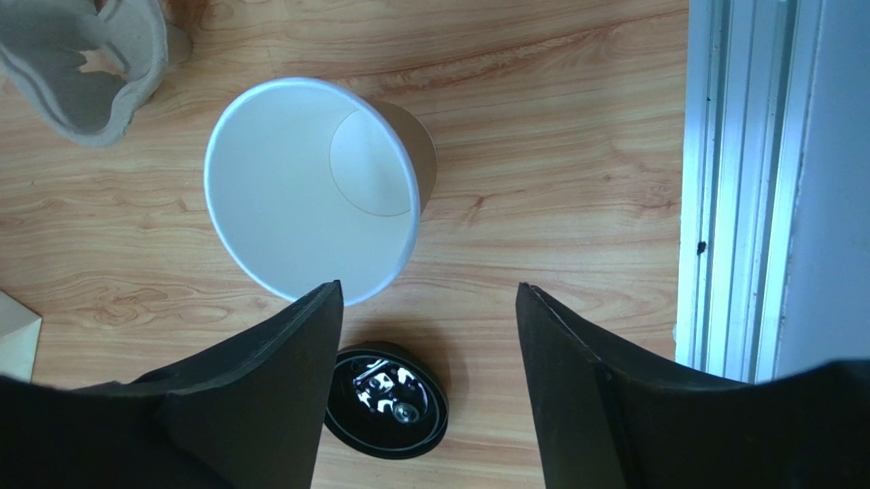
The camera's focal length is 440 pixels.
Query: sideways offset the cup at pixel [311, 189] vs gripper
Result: 63 millimeters to the left.
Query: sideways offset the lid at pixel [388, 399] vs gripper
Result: 27 millimeters to the left.
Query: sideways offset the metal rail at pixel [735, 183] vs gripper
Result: 149 millimeters to the right.
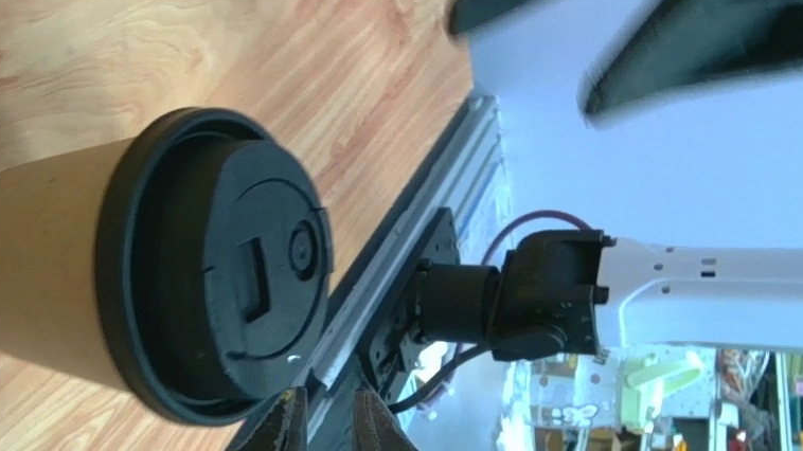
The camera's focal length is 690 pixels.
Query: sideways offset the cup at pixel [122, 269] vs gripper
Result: 49 millimeters to the left.
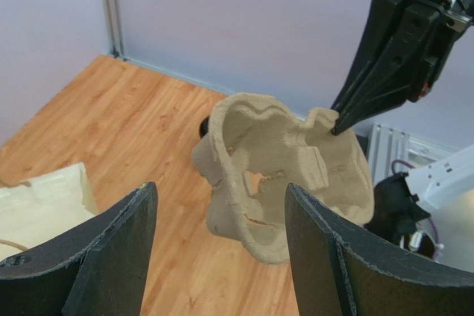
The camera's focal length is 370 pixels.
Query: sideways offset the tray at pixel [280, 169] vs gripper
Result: 42 millimeters to the right.
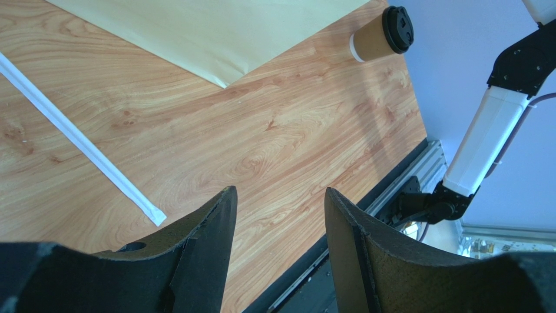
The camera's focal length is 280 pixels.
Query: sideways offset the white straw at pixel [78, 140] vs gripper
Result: 197 millimeters to the left.
